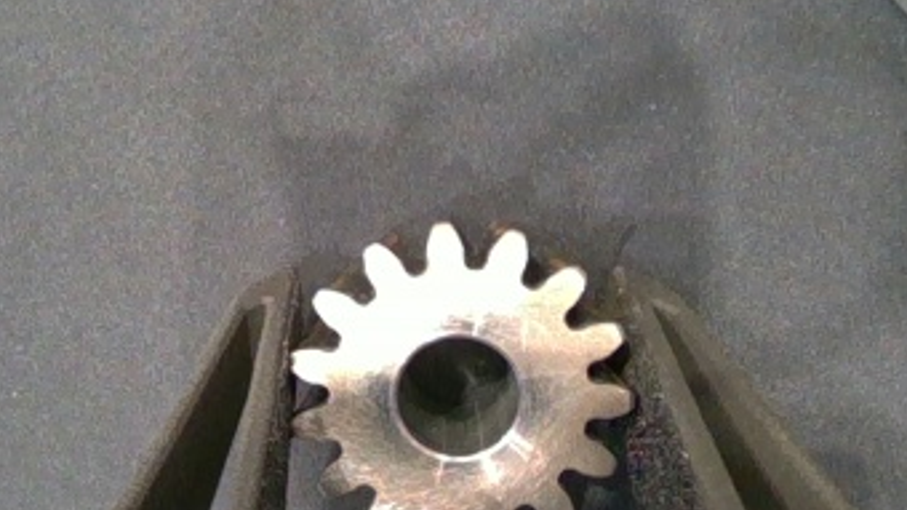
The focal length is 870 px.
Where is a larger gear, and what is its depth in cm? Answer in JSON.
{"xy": [460, 409], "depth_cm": 12.3}
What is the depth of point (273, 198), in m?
0.131
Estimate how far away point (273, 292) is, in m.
0.118
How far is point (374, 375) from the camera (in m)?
0.110
